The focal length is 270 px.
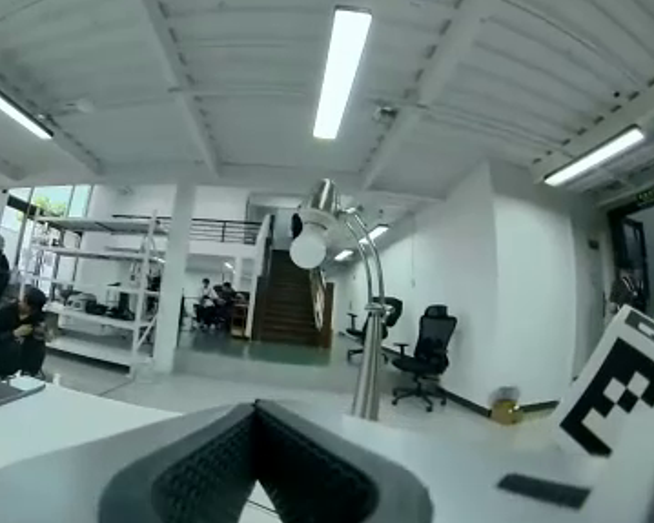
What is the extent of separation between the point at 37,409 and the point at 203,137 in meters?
3.118

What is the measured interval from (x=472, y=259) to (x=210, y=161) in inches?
142.82

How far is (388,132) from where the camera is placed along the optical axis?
9.890 feet

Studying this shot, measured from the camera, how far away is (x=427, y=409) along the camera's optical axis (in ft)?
9.863

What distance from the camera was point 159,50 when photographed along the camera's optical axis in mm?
1488

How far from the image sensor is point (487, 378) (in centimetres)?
301.8

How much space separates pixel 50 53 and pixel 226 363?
4.025 meters

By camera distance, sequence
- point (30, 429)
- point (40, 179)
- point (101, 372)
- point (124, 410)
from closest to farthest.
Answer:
point (30, 429) → point (124, 410) → point (101, 372) → point (40, 179)

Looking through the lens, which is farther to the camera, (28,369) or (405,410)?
(405,410)

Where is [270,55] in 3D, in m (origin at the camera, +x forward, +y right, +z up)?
(1.938, -0.377, 1.697)

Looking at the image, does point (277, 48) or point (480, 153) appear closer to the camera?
point (277, 48)

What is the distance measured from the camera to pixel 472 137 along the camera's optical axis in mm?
3021

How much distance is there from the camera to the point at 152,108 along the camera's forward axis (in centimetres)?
235.1

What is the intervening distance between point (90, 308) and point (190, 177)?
7.712 ft

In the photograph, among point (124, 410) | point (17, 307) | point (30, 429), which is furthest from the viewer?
point (17, 307)

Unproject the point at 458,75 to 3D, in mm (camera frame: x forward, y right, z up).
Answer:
(2166, 1218, 1593)

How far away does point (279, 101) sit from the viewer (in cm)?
250.8

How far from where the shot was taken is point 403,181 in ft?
13.936

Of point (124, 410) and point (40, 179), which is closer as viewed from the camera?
point (124, 410)

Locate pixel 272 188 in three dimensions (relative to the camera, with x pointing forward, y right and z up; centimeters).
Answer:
(386.7, -76.1, 106.3)

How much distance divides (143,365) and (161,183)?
256.3cm

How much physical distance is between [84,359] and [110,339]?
705 millimetres

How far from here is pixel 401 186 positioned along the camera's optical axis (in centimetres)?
435.3
